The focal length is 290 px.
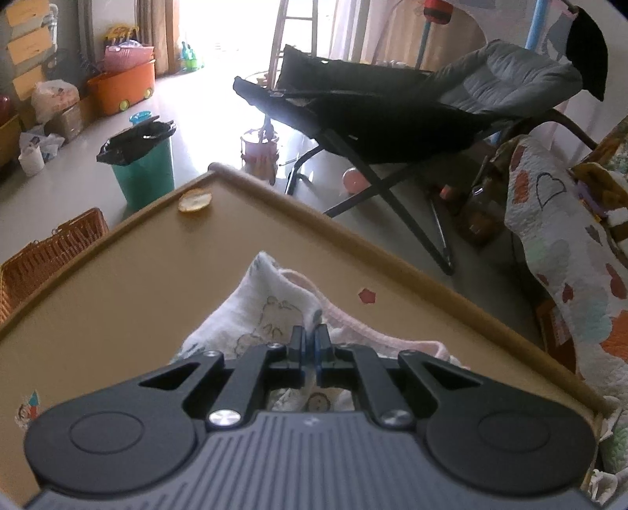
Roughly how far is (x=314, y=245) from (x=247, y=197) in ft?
0.281

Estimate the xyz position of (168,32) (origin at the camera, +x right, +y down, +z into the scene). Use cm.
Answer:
(-131.7, -215.1, 182.8)

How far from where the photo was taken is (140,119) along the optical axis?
125.7 centimetres

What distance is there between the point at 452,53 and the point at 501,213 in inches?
69.14

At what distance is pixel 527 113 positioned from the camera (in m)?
0.431

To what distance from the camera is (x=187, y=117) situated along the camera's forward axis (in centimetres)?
145.3

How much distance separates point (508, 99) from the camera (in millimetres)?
466

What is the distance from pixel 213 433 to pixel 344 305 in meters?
0.162

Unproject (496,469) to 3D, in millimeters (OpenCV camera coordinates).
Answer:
(33, 36, 34)

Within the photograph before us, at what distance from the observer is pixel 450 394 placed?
0.060 m

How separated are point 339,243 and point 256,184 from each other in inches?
4.06

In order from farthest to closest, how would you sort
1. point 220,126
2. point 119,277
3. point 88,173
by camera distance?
point 220,126
point 88,173
point 119,277

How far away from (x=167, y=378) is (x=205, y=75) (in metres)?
2.835

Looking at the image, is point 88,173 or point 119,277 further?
point 88,173

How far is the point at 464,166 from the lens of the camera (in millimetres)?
1013

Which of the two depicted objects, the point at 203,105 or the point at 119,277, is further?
the point at 203,105

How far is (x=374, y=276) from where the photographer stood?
0.225 metres

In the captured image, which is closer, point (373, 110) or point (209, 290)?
point (209, 290)

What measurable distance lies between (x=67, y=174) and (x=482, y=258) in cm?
190.3

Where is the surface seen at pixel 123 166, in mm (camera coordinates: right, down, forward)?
(-555, -291, 705)

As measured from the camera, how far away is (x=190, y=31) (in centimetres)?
204.7

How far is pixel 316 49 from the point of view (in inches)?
53.89

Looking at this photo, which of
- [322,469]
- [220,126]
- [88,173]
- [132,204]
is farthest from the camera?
[220,126]
